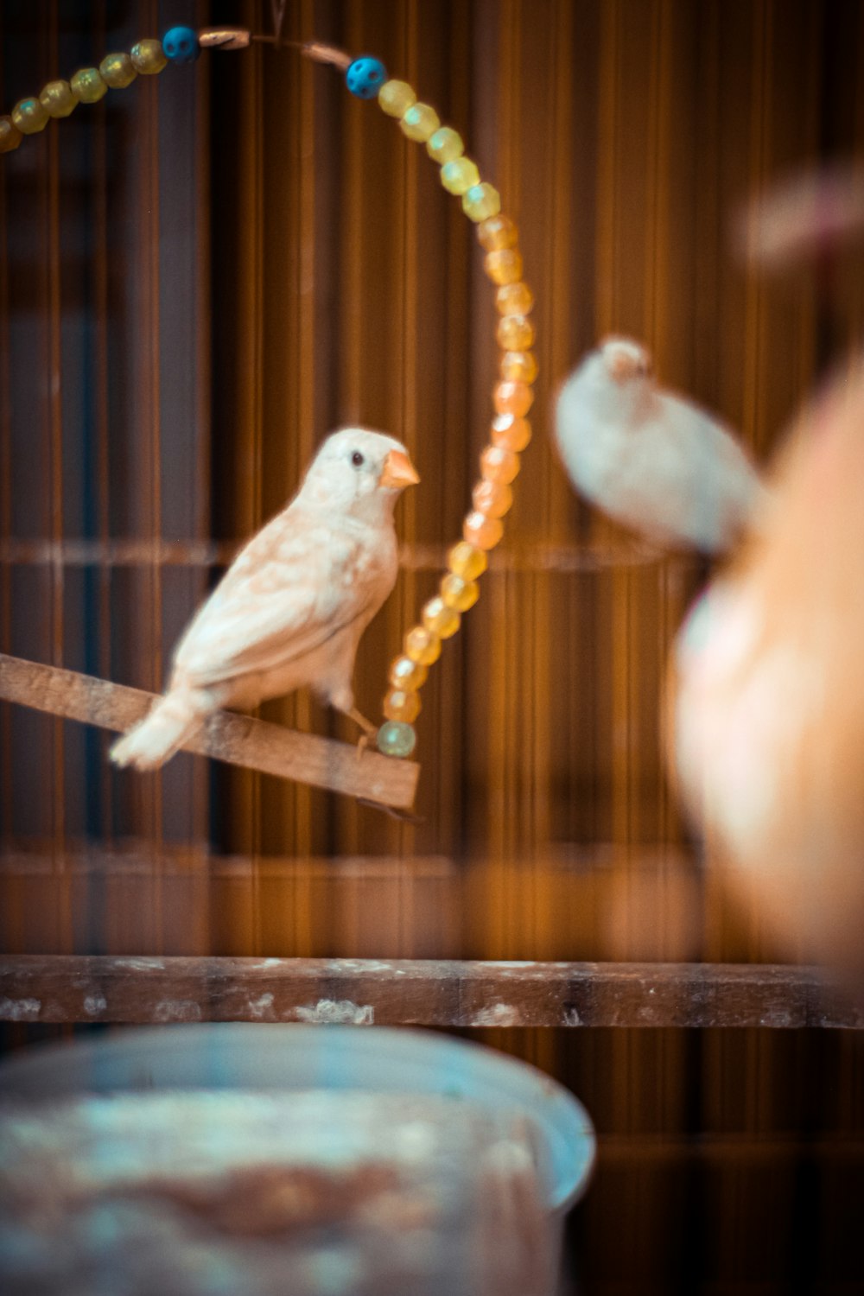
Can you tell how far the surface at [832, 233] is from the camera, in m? 0.346 meters
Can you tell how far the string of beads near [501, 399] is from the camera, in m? 0.350 meters
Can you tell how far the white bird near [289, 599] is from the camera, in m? 0.341 meters
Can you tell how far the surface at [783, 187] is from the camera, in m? 0.345 meters
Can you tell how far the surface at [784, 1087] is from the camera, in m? 0.351 meters
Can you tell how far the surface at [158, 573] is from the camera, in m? 0.351 meters
